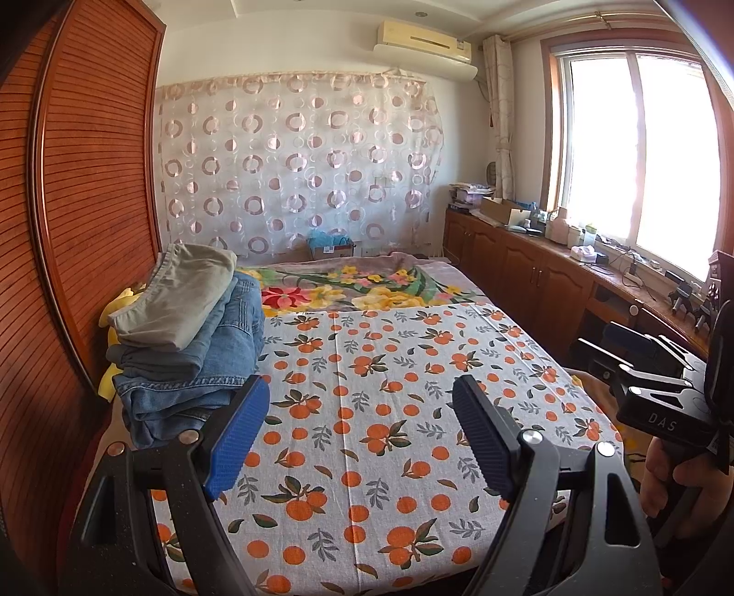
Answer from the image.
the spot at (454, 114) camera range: 189 cm.
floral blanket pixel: (358, 284)
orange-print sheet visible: YES.
